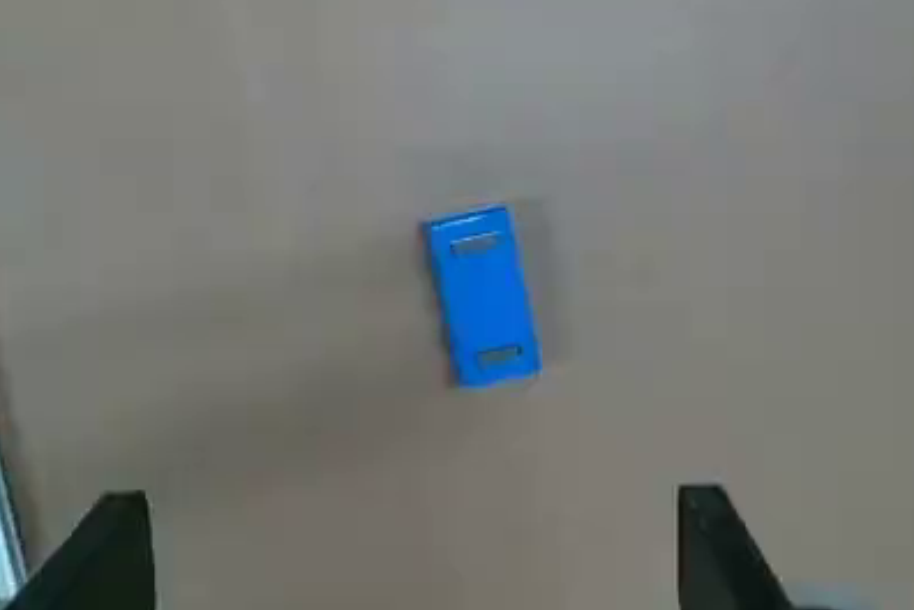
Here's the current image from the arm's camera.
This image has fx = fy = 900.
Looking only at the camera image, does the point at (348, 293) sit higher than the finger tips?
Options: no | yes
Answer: yes
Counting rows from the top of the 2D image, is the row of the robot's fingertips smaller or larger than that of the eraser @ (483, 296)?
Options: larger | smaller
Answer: larger
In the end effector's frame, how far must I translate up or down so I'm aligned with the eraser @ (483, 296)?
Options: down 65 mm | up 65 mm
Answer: down 65 mm
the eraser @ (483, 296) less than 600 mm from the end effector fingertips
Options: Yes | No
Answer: Yes
